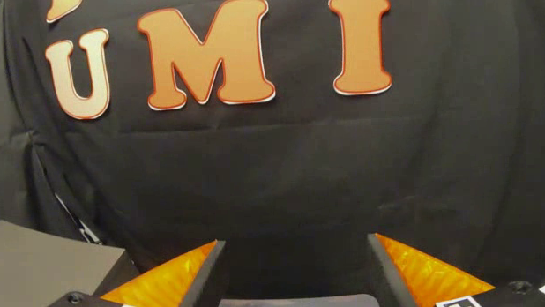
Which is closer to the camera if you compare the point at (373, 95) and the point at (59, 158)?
The point at (373, 95)

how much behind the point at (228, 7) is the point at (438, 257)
12.2 inches

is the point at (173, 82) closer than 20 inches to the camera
No

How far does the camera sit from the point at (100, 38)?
27.7 inches

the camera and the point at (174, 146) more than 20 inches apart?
Yes

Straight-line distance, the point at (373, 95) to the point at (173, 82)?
22.7 inches

